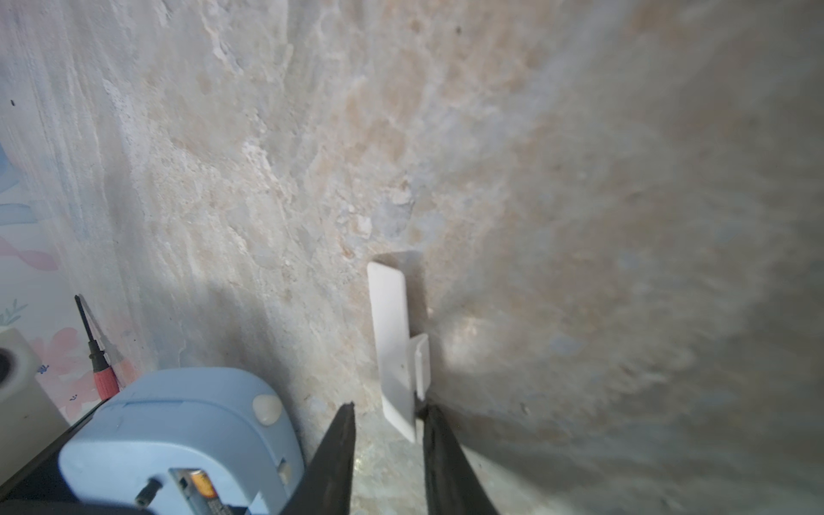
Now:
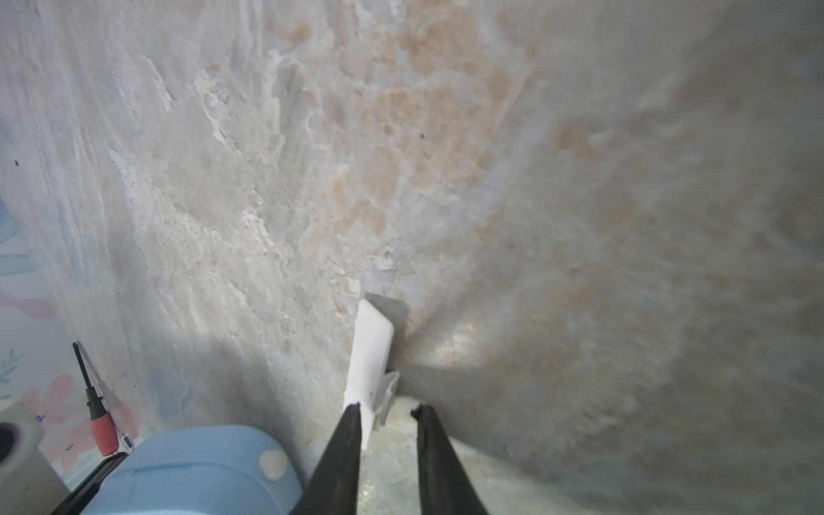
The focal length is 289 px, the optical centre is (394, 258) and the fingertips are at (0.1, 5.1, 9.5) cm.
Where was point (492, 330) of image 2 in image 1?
[523, 272]
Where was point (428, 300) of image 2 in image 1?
[449, 239]
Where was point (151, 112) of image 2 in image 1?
[145, 29]
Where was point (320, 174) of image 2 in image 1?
[332, 90]
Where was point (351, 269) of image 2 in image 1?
[361, 205]
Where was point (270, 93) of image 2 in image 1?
out of view
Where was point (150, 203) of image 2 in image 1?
[146, 139]
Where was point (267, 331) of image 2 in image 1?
[267, 279]
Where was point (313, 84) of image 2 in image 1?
out of view
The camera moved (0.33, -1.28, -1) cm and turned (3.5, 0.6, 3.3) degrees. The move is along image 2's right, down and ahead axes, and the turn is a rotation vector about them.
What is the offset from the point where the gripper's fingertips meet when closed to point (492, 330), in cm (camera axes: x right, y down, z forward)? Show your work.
Same point in image 1: (523, 272)
Lens distortion: small, but non-square pixels can throw off triangulation
Depth ≈ 7.9 cm
Right of the camera = (x - centre x) × depth / focal length = (492 - 394) × 7.9 / 289 = 2.7 cm
Down from the camera = (y - centre y) × depth / focal length = (330 - 258) × 7.9 / 289 = 2.0 cm
From the fingertips = (right, down, depth) - fingertips = (2.7, 2.0, 7.9) - (0.1, 5.1, 9.5) = (2.6, -3.1, -1.6) cm
Is that point where the fingertips would close? no
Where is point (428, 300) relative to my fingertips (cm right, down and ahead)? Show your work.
Same point in image 1: (449, 239)
Lens distortion: small
Corrected for the turn = (449, 239) rotated by (-3.5, -0.6, -3.3) degrees = (445, 254)
Disparity in y = 254 - 300 = -46 px
Pixels from centre = 254 - 258 = -4 px
Depth = (focal length × move down - pixels from centre × move ahead) / disparity = (289 × (-1.28) - (-4) × (-1)) / (-46) = (-369.92 - 4) / (-46) = -373.92 / (-46) = 8.1 cm
Right of the camera = (x - centre x) × depth / focal length = (428 - 394) × 8.1 / 289 = 1.0 cm
Down from the camera = (y - centre y) × depth / focal length = (300 - 258) × 8.1 / 289 = 1.2 cm
From the fingertips = (right, down, depth) - fingertips = (1.0, 1.2, 8.1) - (0.1, 5.1, 9.5) = (0.9, -3.9, -1.4) cm
Is that point where the fingertips would close? no
